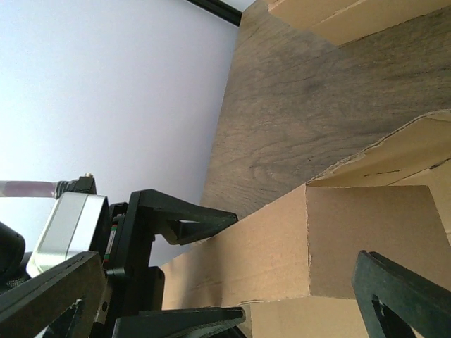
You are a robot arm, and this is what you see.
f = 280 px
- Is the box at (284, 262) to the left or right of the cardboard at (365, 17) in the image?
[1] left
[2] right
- 1
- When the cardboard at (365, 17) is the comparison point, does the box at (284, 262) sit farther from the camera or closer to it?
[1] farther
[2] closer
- 2
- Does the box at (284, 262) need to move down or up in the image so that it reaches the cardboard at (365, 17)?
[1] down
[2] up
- 2
